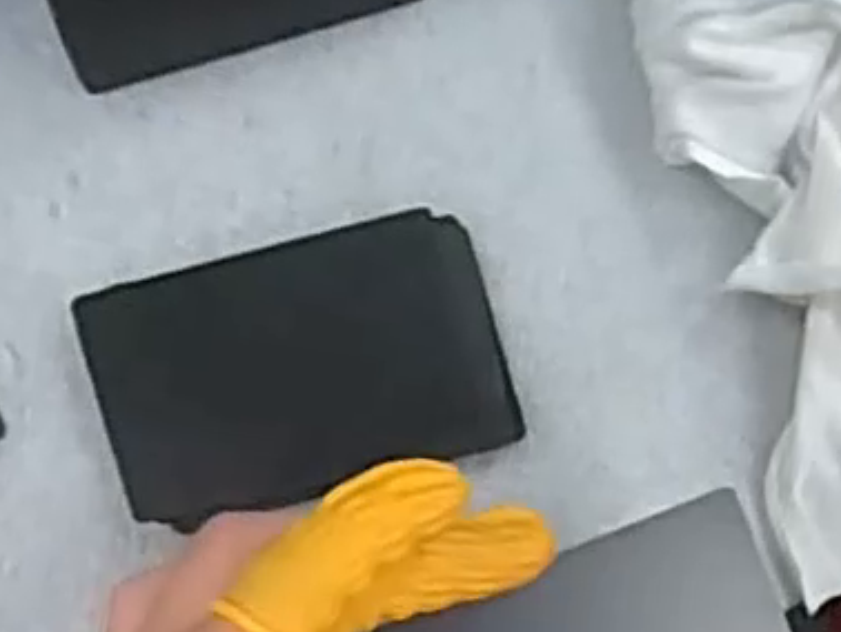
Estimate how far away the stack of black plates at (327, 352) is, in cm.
33.0
